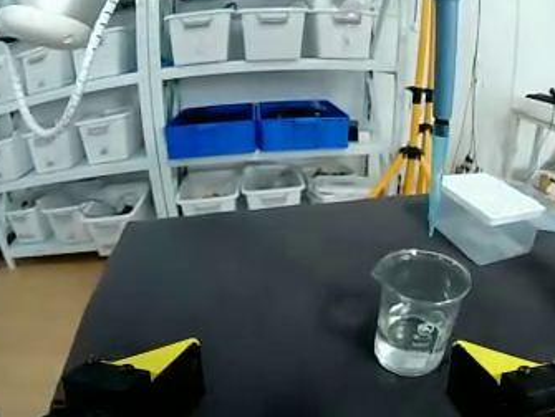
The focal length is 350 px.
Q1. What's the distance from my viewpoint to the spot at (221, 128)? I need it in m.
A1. 1.526 m

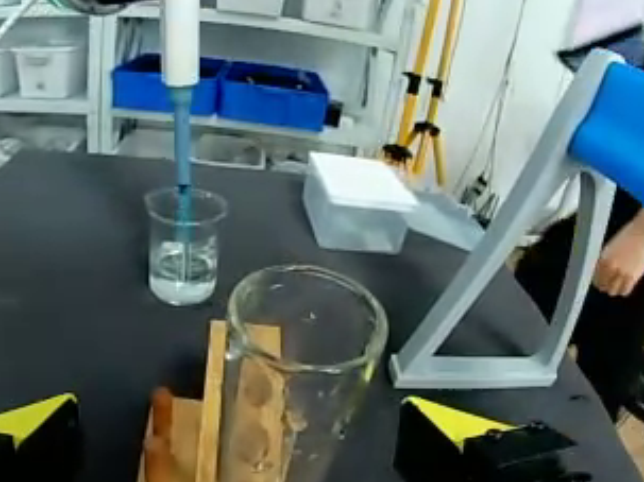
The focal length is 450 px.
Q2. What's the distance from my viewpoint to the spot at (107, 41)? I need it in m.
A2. 1.478 m

